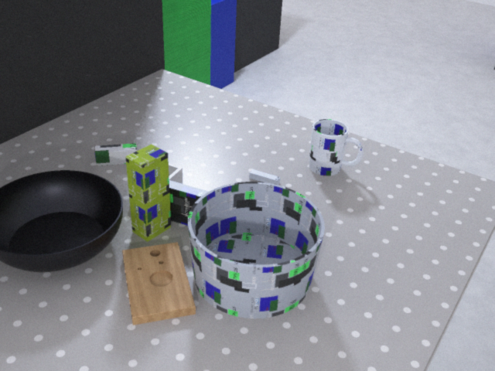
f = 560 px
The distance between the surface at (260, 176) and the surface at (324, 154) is 13.3 cm.
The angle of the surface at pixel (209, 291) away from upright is 5°.
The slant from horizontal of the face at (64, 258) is 82°.
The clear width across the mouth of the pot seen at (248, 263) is 19.1 cm.
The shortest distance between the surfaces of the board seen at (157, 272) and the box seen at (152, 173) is 2.9 cm.
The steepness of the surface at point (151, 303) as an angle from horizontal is 0°.
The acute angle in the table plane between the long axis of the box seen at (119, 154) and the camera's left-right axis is 12°.
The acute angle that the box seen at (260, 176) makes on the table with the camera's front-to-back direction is 67°.
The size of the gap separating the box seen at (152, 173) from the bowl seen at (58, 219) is 1.1 cm.
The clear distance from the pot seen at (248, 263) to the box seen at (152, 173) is 7.7 cm.
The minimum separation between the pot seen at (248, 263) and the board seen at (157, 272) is 1.0 cm.
